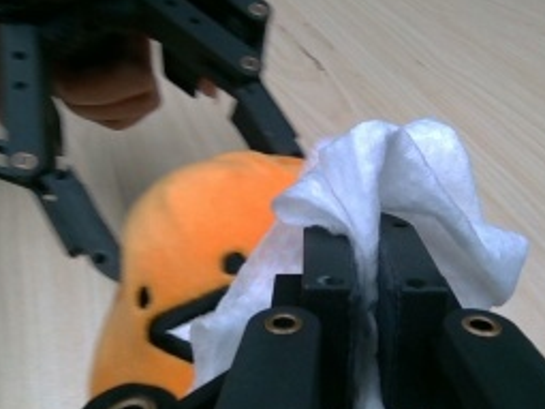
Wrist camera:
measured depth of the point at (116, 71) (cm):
19
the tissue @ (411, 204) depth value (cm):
10
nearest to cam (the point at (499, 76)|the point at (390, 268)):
point at (390, 268)
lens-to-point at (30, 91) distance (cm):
15
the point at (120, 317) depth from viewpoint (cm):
12
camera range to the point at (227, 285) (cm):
11
